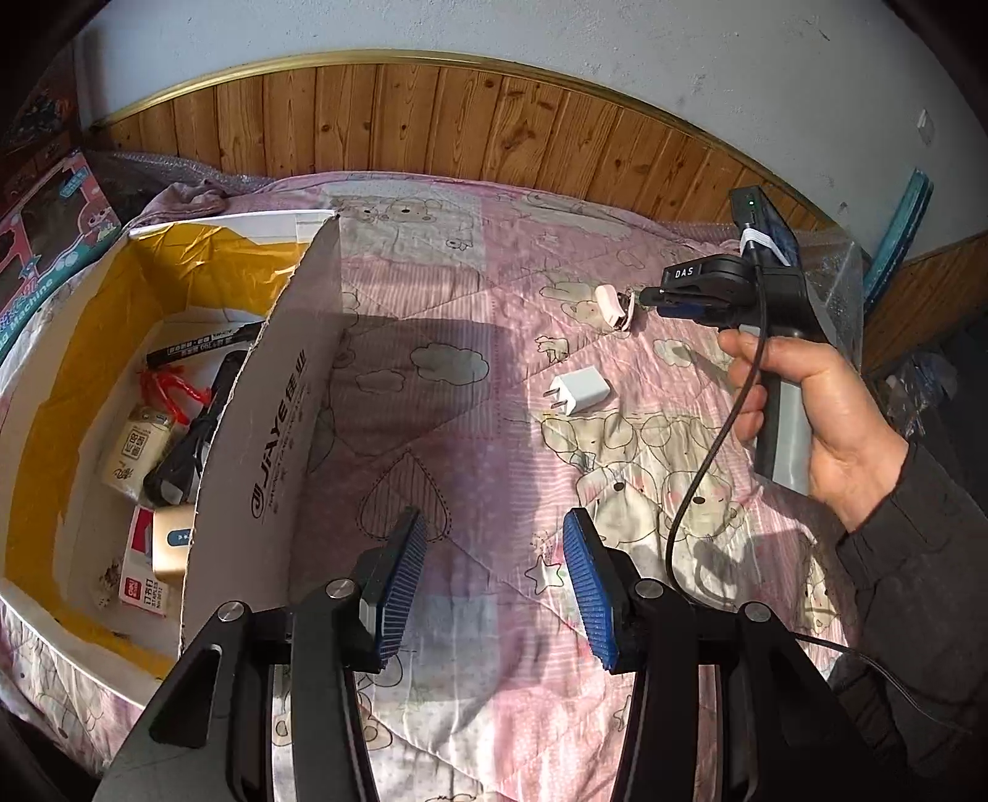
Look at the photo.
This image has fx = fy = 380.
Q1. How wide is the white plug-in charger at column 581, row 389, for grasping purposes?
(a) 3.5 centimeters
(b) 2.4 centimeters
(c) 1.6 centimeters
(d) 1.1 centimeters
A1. a

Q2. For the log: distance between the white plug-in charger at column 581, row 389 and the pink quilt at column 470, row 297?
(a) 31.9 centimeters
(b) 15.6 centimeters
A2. b

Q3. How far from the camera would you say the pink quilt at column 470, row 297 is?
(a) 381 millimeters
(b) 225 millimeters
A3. a

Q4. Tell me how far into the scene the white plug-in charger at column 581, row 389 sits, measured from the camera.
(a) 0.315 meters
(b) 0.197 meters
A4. a

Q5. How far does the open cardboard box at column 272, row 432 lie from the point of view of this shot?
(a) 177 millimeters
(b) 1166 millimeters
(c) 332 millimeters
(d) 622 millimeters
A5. a

